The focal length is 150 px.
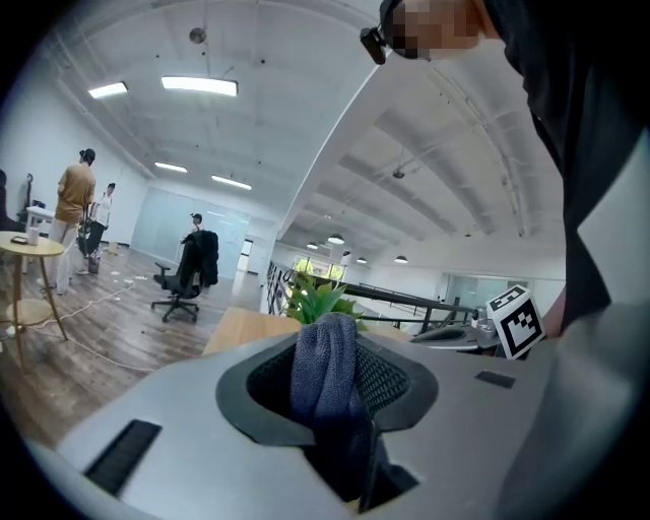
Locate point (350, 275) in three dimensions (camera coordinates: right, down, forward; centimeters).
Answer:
(110.8, 63.5, 642.5)

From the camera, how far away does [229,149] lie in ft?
10.65

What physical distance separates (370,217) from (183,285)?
214.51 inches

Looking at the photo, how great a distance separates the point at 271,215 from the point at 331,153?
4214 mm

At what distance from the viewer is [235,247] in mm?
4503

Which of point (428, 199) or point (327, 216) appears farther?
point (327, 216)

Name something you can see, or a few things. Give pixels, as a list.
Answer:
- cloth (327,387)

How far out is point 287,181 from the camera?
445.6cm

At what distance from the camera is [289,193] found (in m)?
5.05

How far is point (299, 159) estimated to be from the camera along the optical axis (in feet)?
11.29

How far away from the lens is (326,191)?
14.286ft

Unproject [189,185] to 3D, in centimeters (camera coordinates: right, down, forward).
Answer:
(-427.6, -239.3, 362.5)

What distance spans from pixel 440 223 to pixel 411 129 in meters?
3.64

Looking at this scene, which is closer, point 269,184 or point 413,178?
point 413,178

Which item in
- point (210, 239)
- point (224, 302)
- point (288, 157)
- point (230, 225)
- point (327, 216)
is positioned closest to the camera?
point (210, 239)

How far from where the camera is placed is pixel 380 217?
16.605 ft

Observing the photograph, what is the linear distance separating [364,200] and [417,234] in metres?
2.78

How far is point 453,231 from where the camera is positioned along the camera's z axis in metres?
4.66
